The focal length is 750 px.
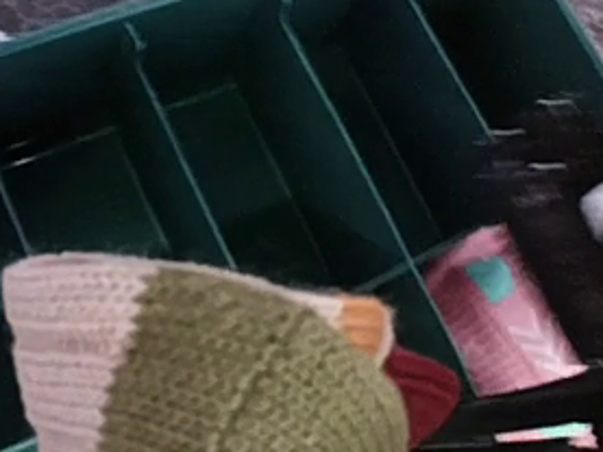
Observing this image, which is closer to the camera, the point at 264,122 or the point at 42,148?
the point at 42,148

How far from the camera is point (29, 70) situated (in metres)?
0.23

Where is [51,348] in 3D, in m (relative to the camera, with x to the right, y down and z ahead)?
(-0.024, 0.012, 0.070)

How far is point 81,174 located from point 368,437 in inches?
10.04

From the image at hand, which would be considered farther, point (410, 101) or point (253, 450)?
point (410, 101)

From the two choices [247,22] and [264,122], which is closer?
[247,22]

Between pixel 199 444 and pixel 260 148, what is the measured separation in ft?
0.89

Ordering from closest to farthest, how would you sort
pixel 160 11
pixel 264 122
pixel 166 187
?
pixel 160 11, pixel 166 187, pixel 264 122

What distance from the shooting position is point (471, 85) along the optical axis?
36.0 centimetres

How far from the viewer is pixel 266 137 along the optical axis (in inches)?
12.86

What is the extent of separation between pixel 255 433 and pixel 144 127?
8.76 inches

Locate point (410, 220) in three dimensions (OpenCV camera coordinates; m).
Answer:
(0.050, -0.002, 0.342)

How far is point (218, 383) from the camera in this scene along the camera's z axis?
0.06 metres

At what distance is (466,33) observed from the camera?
34.9 cm

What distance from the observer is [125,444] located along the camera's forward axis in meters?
0.06

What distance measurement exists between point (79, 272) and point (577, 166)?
0.355 ft

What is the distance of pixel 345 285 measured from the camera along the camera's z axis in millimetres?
315

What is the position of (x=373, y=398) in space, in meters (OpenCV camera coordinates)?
(0.007, 0.016, 0.068)

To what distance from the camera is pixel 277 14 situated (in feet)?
0.89

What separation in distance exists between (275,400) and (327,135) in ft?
0.73

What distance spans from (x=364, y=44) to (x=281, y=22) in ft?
0.24

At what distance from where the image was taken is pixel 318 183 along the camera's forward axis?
30.2 cm

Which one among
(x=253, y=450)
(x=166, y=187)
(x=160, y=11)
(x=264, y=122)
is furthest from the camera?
(x=264, y=122)
